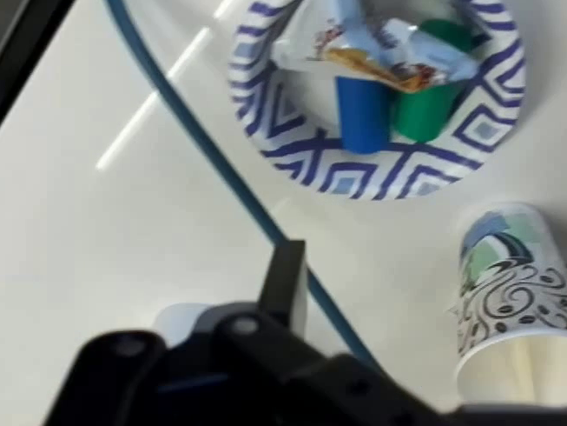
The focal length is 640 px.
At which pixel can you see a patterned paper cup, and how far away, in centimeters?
(517,295), 34.6 centimeters

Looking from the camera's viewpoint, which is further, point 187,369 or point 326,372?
point 187,369

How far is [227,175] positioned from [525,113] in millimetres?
177

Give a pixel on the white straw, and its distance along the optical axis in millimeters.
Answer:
(521, 373), 387 millimeters

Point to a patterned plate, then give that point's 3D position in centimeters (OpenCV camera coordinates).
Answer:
[504,71], at (11.0, -7.0, 30.6)

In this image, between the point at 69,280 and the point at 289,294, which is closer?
the point at 289,294

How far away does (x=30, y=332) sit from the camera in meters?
0.569

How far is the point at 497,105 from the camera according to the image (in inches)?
12.65

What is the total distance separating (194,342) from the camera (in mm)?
122

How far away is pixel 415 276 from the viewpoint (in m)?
0.474

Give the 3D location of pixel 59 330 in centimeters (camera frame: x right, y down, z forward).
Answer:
(-18.6, 9.9, 56.5)

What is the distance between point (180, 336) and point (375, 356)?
170 mm

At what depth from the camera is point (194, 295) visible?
0.513m

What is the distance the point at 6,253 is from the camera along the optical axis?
19.66 inches

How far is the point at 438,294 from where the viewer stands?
0.485m

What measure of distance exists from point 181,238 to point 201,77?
5.47 inches

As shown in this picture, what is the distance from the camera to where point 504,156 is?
0.385 m

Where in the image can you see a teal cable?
[197,129]

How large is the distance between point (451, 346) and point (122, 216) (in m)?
0.287

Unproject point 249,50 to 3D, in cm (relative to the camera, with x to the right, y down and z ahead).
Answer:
(-1.6, -7.9, 31.2)

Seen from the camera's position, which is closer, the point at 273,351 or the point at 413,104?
the point at 273,351
